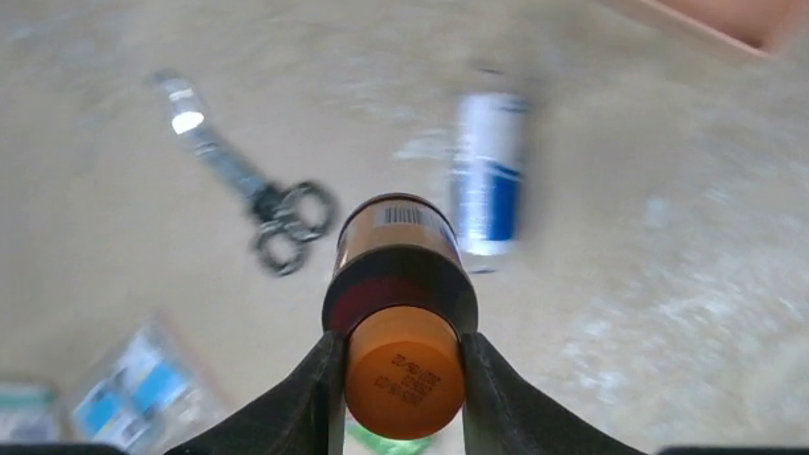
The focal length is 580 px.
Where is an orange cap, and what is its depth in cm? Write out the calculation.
Pixel: (403, 353)
Opposite edges: (405, 306), (405, 438)
Size in the image = 438 − 306 = 132 px
True size ≈ 3.1 cm
Distance from the camera = focal length × true size / size in the image = 580 × 3.1 / 132 = 13.6 cm
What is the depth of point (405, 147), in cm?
32.3
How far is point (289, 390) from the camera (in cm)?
10.2
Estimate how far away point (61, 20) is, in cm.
36.0
